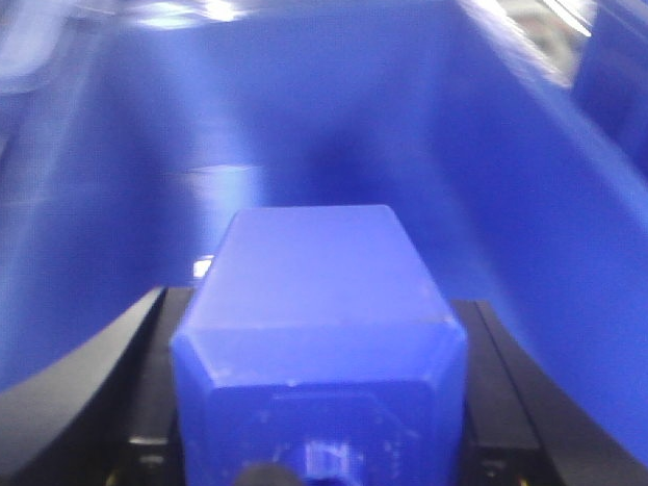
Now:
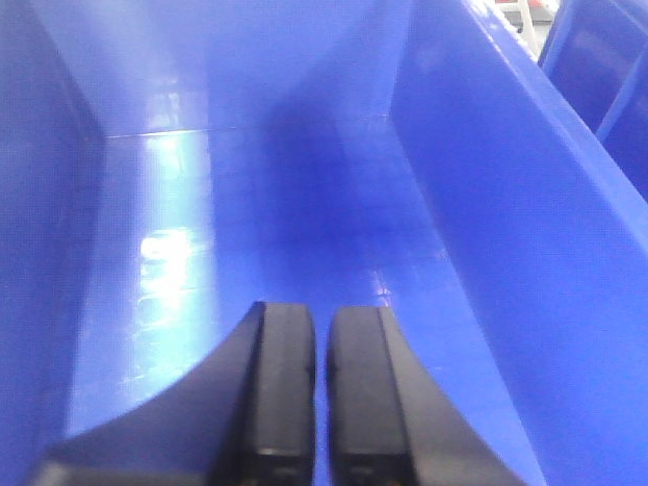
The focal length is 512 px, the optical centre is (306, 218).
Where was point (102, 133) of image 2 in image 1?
[163, 172]
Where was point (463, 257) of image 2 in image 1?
[498, 265]
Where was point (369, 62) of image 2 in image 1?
[399, 94]
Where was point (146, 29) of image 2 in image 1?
[201, 79]
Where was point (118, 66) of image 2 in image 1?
[177, 112]
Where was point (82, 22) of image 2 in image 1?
[148, 76]
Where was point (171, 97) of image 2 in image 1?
[222, 136]
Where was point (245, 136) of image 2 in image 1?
[289, 167]
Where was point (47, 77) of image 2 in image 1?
[120, 125]
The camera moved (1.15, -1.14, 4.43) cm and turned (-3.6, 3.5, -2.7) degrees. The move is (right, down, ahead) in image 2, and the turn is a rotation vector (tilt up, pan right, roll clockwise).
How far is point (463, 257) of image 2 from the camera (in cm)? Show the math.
Same point in image 1: (498, 265)
Lens distortion: small
Without the rotation = (498, 265) rotated by (3.6, -3.5, 2.7) degrees = (461, 240)
Parallax in y = 240 - 257 = -17 px
Pixels from centre = 240 - 218 = 22 px
Depth = (focal length · move down - pixels from centre · move ahead) / parallax = (512 · (-1.14) - 22 · 4.43) / (-17) = (-583.68 - 97.46) / (-17) = -681.14 / (-17) = 40.1 cm
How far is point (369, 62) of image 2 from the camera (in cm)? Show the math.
Same point in image 1: (399, 94)
Lens distortion: small
Without the rotation = (399, 94) rotated by (3.6, -3.5, 2.7) degrees = (375, 65)
Parallax in x = 375 - 369 = 6 px, too small to triangulate
Estimated depth ≈ 49.2 cm
